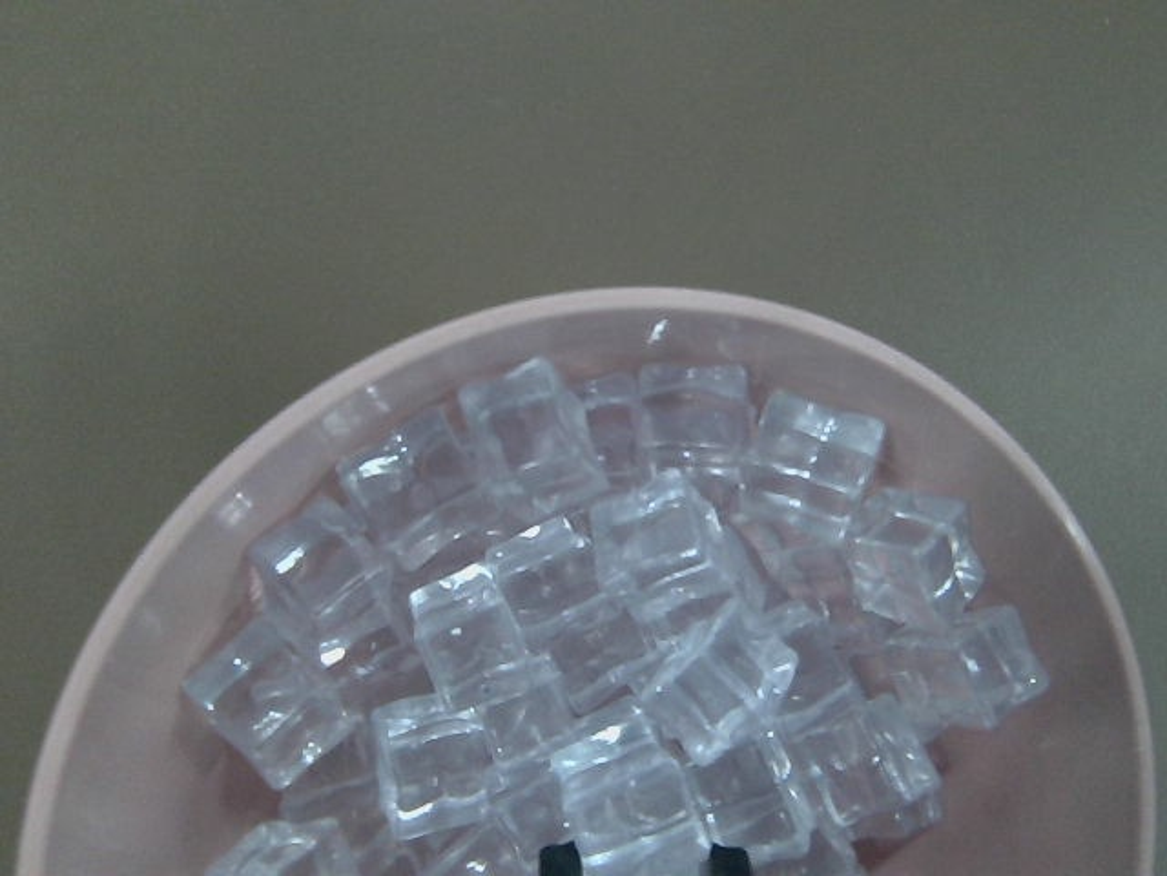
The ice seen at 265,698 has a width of 3 cm.
